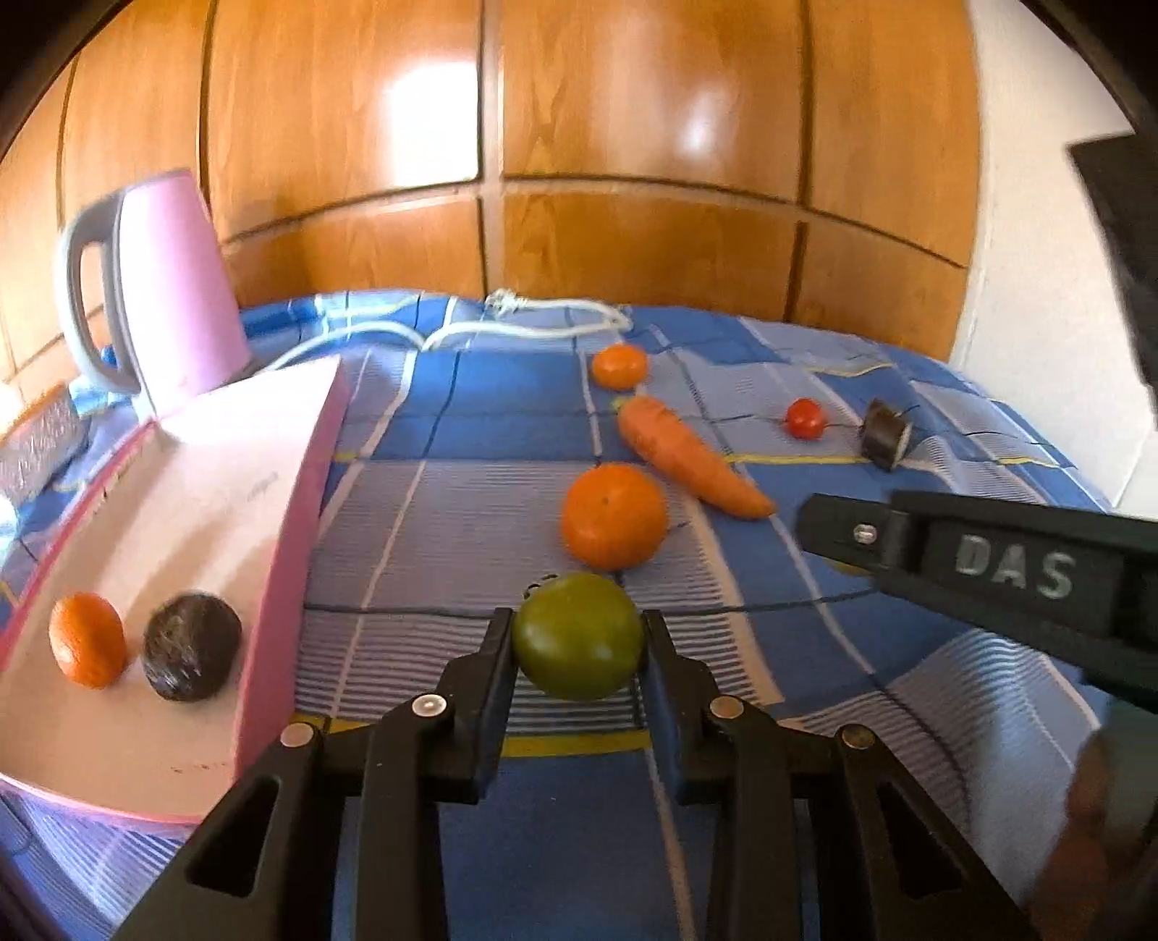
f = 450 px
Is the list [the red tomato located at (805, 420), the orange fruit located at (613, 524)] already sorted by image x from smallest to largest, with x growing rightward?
no

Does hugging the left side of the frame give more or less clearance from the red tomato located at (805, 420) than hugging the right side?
more

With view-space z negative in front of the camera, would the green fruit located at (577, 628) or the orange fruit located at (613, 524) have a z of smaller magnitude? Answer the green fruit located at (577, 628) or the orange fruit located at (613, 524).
the green fruit

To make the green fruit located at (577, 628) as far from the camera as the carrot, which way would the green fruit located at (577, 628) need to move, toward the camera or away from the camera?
away from the camera

